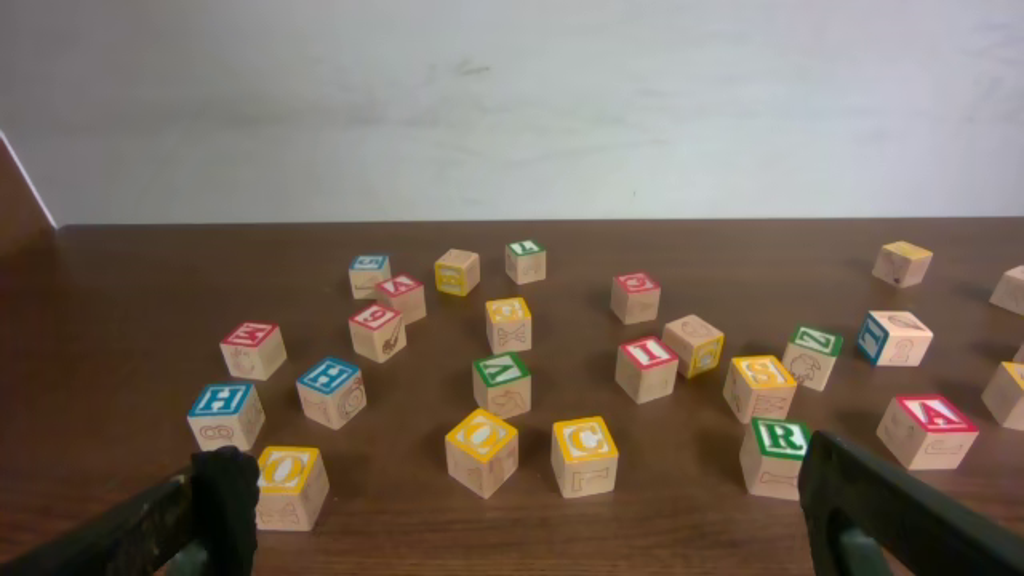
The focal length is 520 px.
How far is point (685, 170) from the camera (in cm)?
60.7
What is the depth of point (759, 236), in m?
0.60
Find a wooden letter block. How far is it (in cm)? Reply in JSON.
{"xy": [925, 432], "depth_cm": 29.2}
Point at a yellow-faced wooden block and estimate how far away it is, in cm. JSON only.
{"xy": [293, 482], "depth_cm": 26.4}
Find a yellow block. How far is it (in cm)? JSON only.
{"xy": [584, 437], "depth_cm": 29.1}
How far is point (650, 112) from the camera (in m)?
0.57
